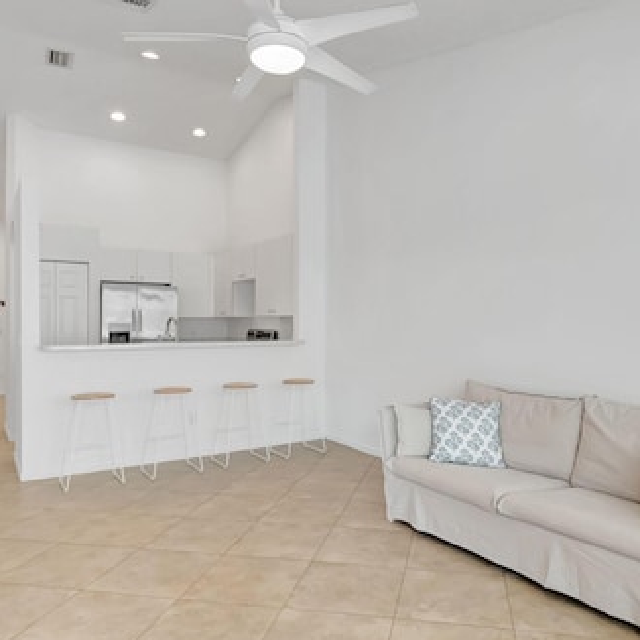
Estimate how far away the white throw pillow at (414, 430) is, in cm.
364.8
